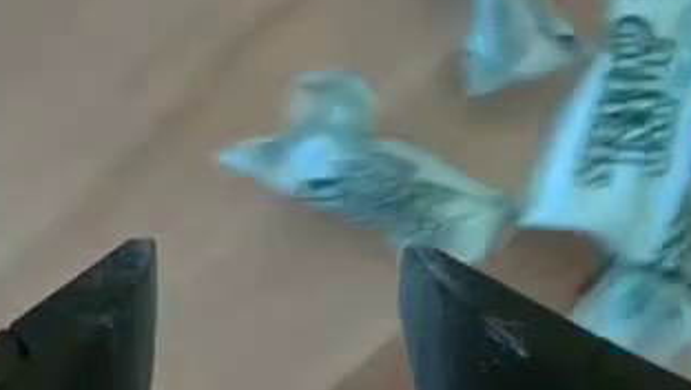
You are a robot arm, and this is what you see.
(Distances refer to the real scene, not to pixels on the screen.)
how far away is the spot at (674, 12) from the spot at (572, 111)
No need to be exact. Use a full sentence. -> The Euclidean distance from the spot at (572, 111) to the spot at (674, 12) measures 1 inch.
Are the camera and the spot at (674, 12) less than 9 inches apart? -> Yes.
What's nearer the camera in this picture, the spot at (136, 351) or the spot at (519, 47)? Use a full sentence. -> Of the spot at (136, 351) and the spot at (519, 47), nearest the camera position is the spot at (136, 351).
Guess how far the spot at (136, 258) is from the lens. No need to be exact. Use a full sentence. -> The distance from the camera to the spot at (136, 258) is 4 inches.
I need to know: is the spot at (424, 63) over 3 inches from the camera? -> Yes.
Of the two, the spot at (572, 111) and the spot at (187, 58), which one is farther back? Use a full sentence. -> Given the spot at (572, 111) and the spot at (187, 58), the farther one from the lens is the spot at (572, 111).
